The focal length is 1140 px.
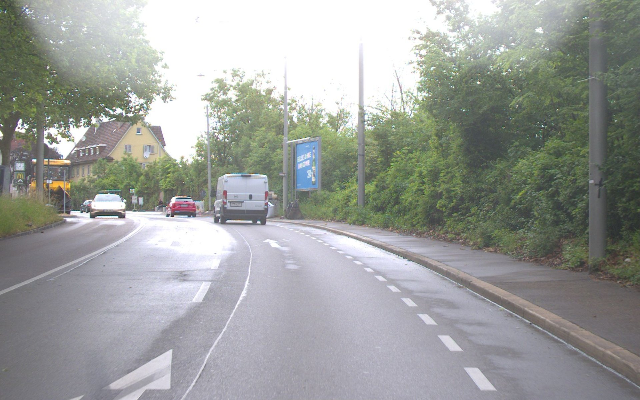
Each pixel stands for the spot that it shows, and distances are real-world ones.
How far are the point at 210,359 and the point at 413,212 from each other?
94.0 ft

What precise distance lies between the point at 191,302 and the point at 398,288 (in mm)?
3724

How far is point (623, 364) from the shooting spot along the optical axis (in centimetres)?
931

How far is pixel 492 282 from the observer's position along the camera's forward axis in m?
16.5

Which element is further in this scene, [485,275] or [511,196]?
[511,196]

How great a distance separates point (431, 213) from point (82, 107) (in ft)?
52.6

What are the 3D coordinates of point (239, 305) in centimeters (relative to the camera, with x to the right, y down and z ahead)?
(-94, 132, 1382)

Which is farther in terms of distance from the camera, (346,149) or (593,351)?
(346,149)

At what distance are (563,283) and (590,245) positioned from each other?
3889 millimetres

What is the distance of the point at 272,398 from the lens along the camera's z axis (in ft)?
26.2

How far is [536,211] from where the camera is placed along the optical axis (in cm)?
2391

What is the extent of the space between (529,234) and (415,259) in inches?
95.9

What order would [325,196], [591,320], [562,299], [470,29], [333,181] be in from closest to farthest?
[591,320] < [562,299] < [470,29] < [325,196] < [333,181]

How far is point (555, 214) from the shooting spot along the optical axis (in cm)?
2085

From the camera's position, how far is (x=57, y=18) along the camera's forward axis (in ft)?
110

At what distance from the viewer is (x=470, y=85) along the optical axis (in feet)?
97.5

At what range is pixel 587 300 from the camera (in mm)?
13891

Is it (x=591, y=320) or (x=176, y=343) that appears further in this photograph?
(x=591, y=320)

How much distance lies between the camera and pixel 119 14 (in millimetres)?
31361

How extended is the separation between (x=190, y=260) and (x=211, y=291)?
20.7ft

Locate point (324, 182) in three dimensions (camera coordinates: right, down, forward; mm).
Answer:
(378, -733, 62066)

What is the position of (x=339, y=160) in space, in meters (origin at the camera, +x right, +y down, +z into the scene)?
(1.19, -1.94, 63.54)

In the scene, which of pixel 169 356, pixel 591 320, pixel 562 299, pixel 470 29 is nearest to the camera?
pixel 169 356
